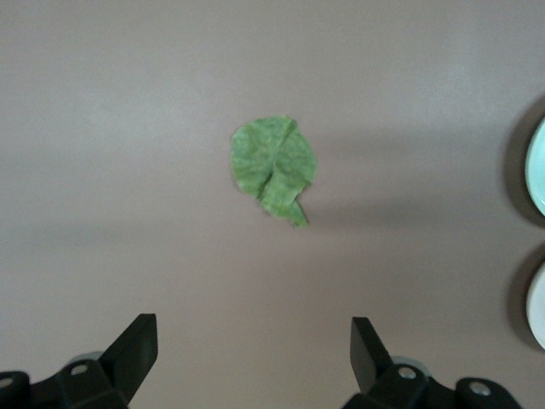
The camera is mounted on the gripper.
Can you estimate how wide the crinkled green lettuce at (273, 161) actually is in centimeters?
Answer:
11.0
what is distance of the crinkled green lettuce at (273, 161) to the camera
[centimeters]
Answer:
42.7
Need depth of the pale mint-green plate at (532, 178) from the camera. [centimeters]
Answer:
42.2
